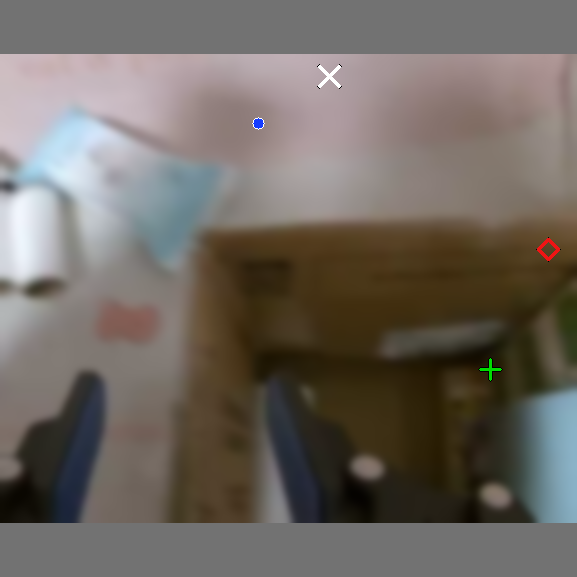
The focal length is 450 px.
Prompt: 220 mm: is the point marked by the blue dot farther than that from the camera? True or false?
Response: true

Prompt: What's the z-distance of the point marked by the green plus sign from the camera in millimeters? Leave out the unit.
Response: 315

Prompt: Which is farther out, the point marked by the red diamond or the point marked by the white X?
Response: point marked by the white X

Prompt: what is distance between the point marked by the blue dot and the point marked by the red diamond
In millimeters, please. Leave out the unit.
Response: 303

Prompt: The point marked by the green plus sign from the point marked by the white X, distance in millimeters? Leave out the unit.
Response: 290

